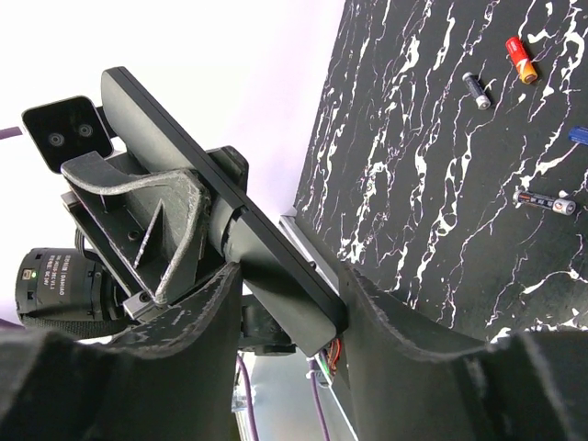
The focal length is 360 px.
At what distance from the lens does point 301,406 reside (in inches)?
24.12

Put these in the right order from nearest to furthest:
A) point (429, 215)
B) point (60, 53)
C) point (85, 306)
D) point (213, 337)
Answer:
1. point (213, 337)
2. point (85, 306)
3. point (429, 215)
4. point (60, 53)

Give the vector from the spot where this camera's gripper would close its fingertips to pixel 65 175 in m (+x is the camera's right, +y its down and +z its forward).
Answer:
(-0.124, -0.046, 0.045)

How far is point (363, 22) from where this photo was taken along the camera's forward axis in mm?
544

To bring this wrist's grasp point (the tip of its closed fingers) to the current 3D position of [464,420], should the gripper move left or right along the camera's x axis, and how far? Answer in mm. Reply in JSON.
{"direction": "right", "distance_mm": 25}

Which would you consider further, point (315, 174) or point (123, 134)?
point (315, 174)

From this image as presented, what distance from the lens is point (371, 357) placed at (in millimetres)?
90

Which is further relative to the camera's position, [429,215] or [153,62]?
[153,62]

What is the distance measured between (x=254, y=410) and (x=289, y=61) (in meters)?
0.75

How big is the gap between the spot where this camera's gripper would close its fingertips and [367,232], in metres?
0.35

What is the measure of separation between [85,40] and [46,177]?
244 millimetres

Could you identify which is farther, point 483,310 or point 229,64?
point 229,64

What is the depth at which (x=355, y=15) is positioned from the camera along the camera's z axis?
57.1cm

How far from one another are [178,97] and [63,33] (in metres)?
0.18

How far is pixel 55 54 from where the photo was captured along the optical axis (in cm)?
54.2

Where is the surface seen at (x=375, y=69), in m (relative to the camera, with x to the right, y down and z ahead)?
(0.109, -0.217, 0.502)

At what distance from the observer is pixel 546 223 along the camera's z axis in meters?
0.27

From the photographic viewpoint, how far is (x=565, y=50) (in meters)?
0.27

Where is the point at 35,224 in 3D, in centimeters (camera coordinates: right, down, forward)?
(-48.2, 0.0, 65.4)

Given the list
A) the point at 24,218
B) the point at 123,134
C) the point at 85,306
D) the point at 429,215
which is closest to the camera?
the point at 123,134

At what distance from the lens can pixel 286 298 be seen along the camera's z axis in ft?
0.45

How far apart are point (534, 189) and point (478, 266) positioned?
80 millimetres

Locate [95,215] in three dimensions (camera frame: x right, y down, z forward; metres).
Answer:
(-0.110, -0.005, 0.194)

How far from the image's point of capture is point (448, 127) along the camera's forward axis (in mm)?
366

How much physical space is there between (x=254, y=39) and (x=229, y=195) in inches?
22.18

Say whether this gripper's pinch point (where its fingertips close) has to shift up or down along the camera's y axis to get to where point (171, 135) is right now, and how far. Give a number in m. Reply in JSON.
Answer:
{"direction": "up", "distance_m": 0.056}

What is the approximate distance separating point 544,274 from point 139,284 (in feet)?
0.92
